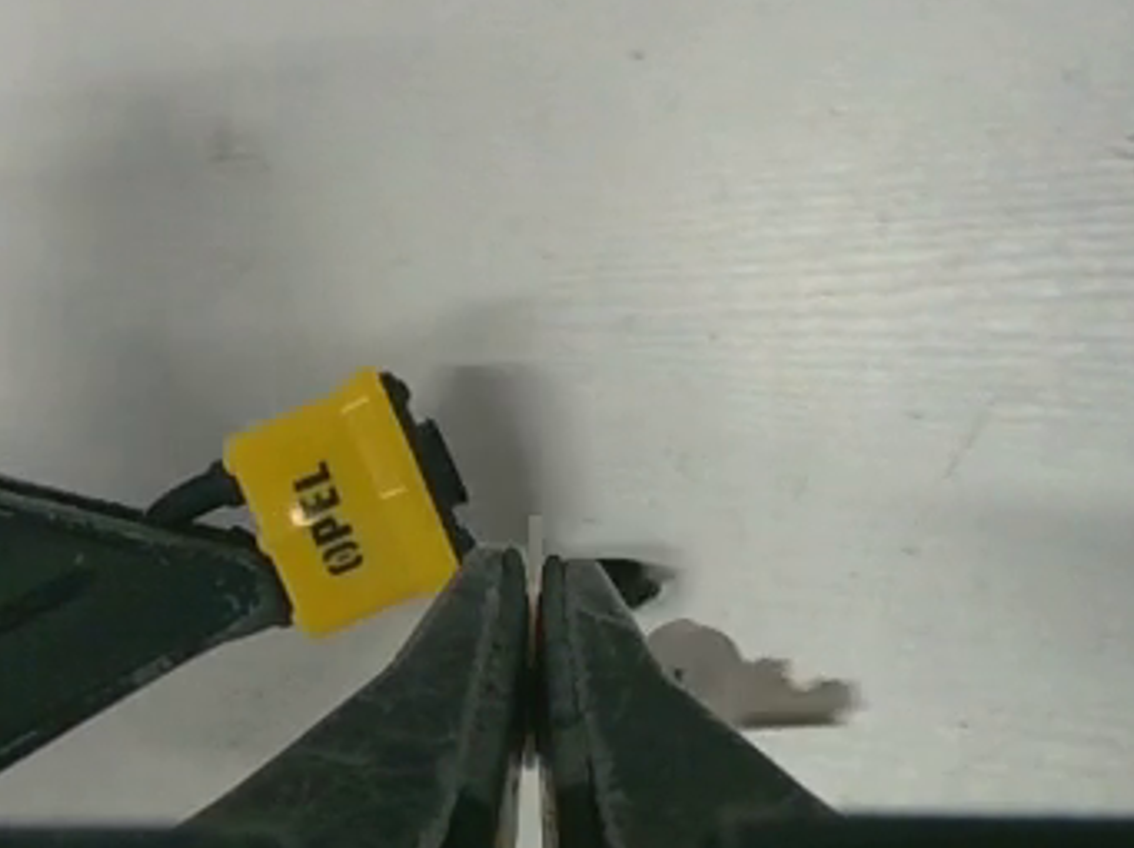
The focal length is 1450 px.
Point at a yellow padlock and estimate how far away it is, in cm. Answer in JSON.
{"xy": [340, 500], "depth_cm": 27.8}
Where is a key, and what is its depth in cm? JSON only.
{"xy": [749, 680], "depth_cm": 29.1}
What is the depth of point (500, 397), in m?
0.316
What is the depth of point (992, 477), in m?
0.266
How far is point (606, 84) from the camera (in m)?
0.300
